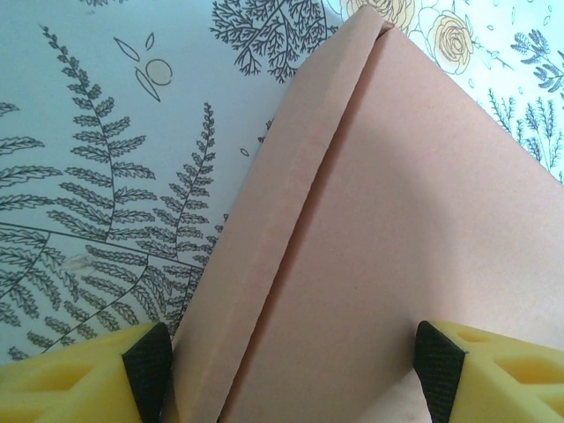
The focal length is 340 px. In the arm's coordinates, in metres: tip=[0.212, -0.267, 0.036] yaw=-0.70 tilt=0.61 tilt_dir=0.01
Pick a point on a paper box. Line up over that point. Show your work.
Paper box: pixel (390, 211)
Going straight down, the gripper lands at: (291, 337)
Gap right in the image ~ 0.020 m
Gap up in the image ~ 0.035 m
Image right, in the arm's axes = (cos(yaw), sin(yaw)) = (cos(-0.70), sin(-0.70)) = (0.765, -0.644)
Image up, in the arm's axes = (-sin(yaw), cos(yaw)) = (0.644, 0.765)
Move = gap right * image right + gap up * image up = 0.020 * (0.765, -0.644) + 0.035 * (0.644, 0.765) = (0.038, 0.014) m
New position = tip + move = (0.212, -0.267) + (0.038, 0.014) = (0.250, -0.253) m
Distance to move = sqrt(0.038**2 + 0.014**2) = 0.040 m
Lined up before moving (within 0.02 m)? 0.040 >= 0.02, so no
